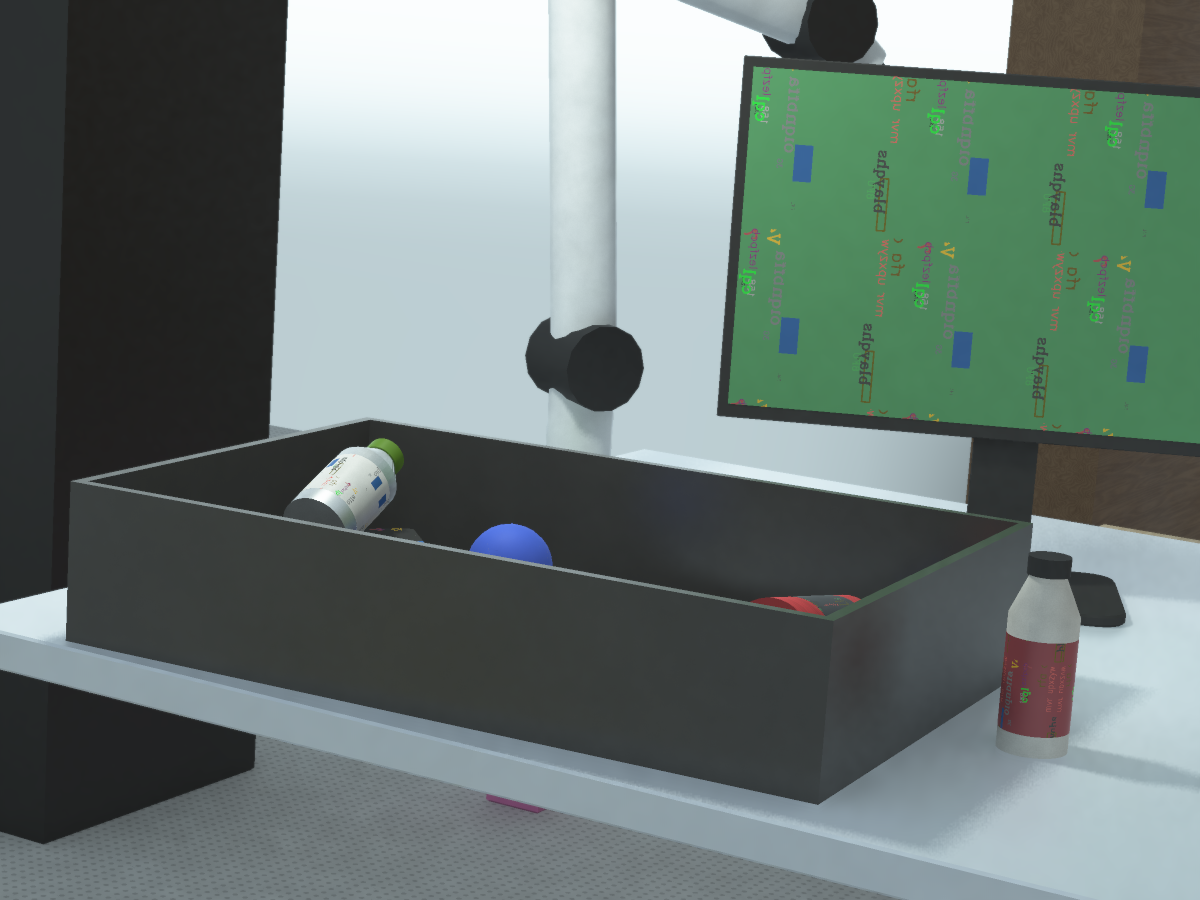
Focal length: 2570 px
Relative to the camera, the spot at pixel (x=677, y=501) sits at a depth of 7 ft.
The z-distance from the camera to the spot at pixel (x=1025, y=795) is 5 ft.
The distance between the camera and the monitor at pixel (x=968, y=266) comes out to 7 ft.
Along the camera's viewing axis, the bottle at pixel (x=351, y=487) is 6 ft out.
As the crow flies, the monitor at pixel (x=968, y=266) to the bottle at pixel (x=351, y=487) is 2 ft.
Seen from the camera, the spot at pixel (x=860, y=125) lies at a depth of 7 ft.
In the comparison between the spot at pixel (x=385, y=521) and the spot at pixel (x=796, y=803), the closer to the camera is the spot at pixel (x=796, y=803).
